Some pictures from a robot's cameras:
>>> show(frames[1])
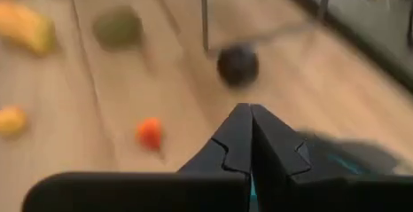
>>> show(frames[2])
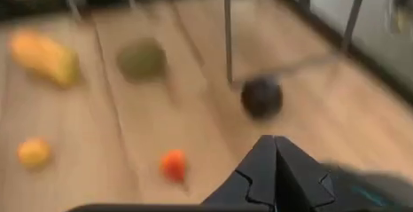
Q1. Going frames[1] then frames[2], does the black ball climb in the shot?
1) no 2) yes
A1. 1

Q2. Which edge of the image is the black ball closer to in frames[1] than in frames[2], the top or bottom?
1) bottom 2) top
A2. 2

